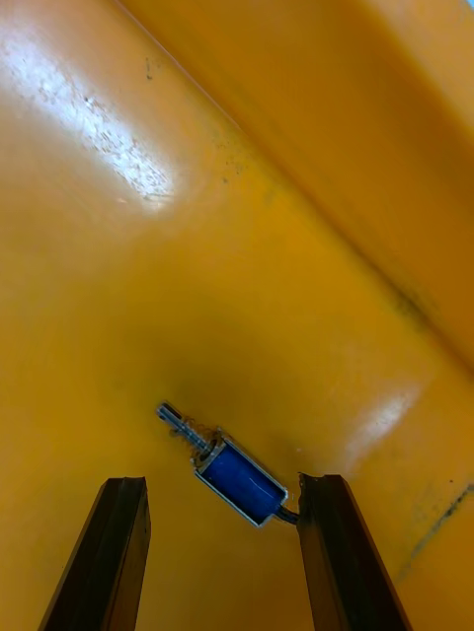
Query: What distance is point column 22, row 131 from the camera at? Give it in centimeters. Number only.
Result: 11.4
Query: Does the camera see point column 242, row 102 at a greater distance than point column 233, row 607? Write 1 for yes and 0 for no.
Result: 0
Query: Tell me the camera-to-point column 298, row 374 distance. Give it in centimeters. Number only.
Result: 14.0
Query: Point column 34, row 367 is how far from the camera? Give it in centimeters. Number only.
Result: 12.2
